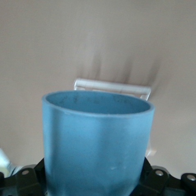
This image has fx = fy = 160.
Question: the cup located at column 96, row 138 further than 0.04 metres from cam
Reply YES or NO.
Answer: YES.

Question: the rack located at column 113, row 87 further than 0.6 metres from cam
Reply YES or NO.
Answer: NO.

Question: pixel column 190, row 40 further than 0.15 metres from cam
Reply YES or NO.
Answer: YES.

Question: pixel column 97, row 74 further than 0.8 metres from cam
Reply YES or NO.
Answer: NO.

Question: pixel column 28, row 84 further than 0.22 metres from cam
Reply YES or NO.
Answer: YES.

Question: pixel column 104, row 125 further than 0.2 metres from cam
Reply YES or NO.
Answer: NO.

